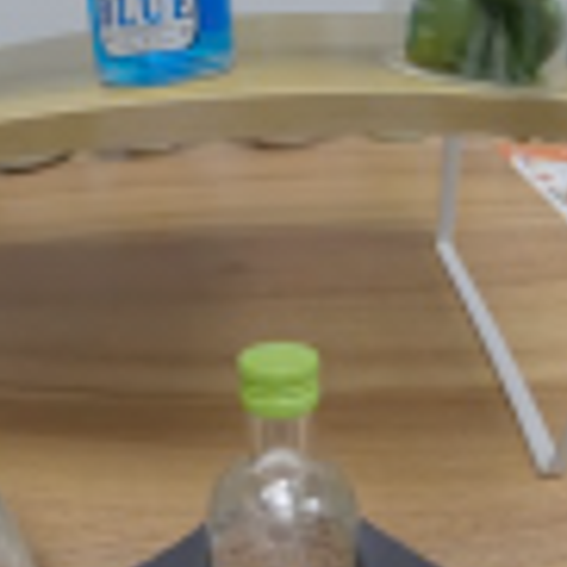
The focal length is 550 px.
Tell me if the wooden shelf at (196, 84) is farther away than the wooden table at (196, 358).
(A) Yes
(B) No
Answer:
(B) No
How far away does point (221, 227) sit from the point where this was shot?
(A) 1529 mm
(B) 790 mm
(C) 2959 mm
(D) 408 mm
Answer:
(D) 408 mm
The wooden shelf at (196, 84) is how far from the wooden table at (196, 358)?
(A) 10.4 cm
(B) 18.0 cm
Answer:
(B) 18.0 cm
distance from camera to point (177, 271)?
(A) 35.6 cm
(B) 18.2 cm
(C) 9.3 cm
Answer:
(A) 35.6 cm
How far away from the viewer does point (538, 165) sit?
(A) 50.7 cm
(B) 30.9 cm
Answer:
(A) 50.7 cm
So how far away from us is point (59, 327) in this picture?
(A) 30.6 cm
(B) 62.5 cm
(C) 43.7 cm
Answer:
(A) 30.6 cm
